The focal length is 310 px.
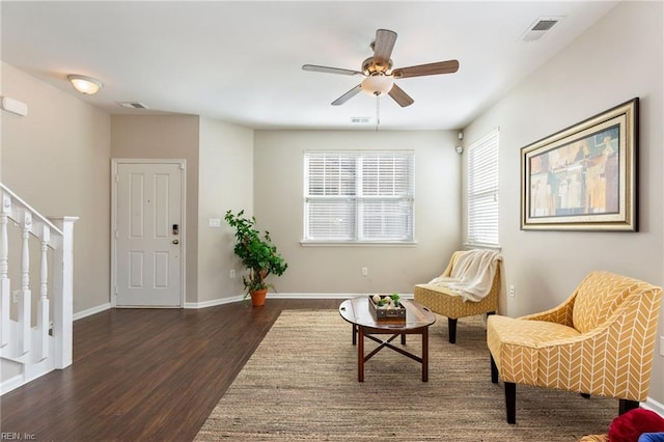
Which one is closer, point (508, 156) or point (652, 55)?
point (652, 55)

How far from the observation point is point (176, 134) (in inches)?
176

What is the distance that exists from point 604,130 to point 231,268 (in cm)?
453

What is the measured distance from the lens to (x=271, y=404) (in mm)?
2072

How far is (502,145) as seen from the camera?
12.4 ft

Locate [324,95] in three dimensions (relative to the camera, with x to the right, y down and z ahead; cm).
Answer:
(-9, -147, 368)

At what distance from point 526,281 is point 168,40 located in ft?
13.3

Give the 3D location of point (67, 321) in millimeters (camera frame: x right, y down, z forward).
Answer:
(-2178, 826, 2584)

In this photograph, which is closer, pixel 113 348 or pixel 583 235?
pixel 583 235

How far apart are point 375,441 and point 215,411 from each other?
3.31ft

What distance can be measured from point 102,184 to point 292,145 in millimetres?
2728

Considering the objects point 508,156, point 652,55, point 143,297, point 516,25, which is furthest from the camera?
point 143,297

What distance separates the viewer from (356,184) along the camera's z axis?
5098mm

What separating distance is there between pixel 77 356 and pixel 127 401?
1.14 m

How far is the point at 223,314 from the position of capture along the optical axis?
4.11 m

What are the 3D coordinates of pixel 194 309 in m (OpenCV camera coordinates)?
(-1.92, 1.24, 4.38)

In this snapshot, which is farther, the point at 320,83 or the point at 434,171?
the point at 434,171

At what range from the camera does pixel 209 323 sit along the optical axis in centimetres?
377

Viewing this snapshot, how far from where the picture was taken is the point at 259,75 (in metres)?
3.20

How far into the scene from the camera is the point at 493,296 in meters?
3.38

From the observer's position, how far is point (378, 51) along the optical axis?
2.28m

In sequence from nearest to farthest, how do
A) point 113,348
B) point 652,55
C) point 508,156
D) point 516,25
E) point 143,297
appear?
1. point 652,55
2. point 516,25
3. point 113,348
4. point 508,156
5. point 143,297

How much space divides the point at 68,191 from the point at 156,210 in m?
0.98
